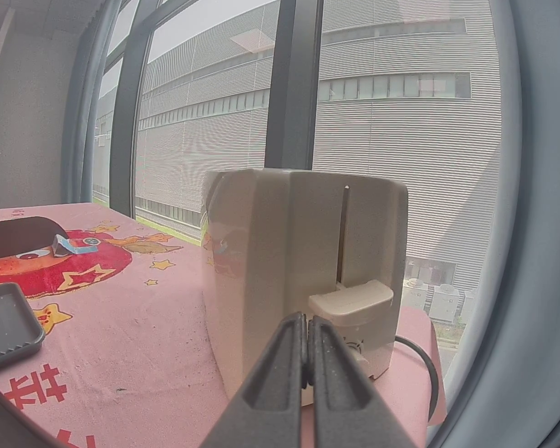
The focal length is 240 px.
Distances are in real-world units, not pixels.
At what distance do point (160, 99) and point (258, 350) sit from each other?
1521 millimetres

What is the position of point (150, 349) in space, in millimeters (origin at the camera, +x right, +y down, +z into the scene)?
(-118, 114, 191)

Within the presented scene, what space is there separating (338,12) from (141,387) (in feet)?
2.969

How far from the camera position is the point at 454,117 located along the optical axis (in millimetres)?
425

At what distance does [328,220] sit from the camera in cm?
12.5

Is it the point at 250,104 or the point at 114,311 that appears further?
the point at 250,104

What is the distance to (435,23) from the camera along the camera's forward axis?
39.1 cm

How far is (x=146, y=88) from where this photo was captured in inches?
53.05

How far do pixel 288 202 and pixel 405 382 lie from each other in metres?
0.176

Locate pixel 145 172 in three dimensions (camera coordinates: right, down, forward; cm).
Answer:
(-87.8, -30.9, 141.1)

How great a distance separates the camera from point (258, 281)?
11.4cm

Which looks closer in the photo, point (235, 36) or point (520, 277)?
point (520, 277)

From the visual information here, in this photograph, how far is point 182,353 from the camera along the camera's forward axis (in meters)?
0.194

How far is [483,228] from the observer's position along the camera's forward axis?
1.414 ft

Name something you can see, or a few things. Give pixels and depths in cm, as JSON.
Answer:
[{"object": "lever", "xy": [350, 303], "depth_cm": 11.9}]

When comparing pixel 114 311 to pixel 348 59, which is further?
pixel 348 59

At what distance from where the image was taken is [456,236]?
476mm

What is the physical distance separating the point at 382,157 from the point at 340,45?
14.41 inches
